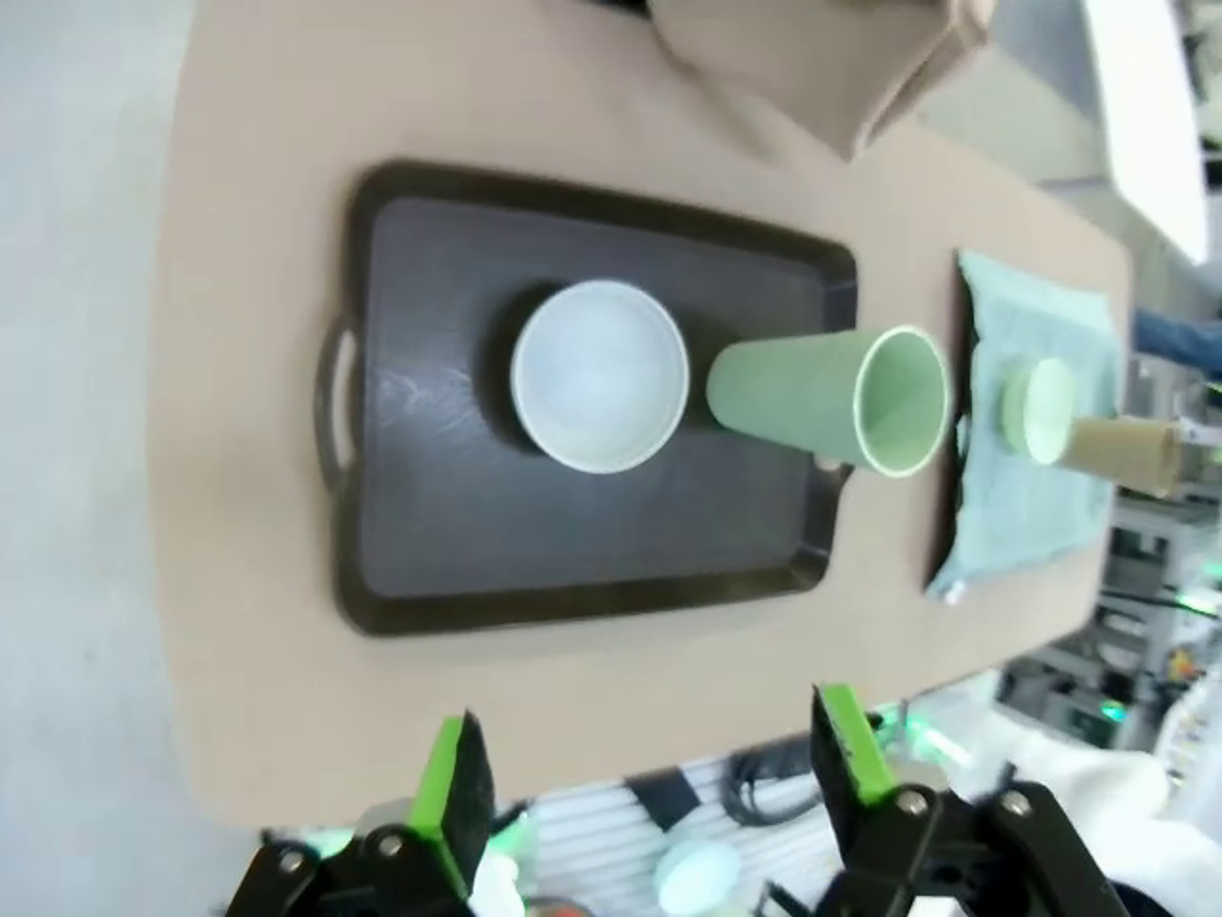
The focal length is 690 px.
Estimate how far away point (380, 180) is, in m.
0.38
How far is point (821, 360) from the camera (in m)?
0.41
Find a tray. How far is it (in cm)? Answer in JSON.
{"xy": [464, 530], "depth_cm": 45.7}
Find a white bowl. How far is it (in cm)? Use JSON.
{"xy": [600, 373], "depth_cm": 47.1}
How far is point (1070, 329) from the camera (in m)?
0.77
